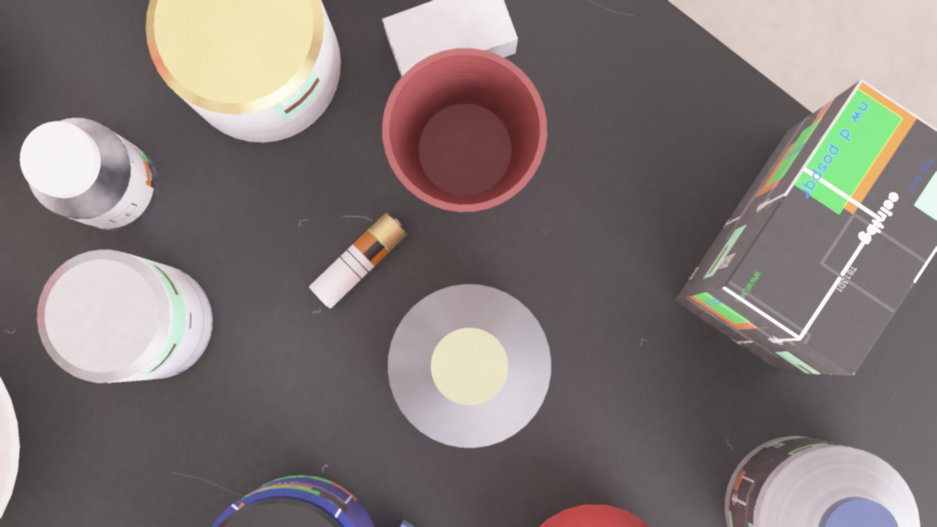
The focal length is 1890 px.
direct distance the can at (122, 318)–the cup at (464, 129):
209 millimeters
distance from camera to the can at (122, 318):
750 millimeters
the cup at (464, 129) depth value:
884 millimeters
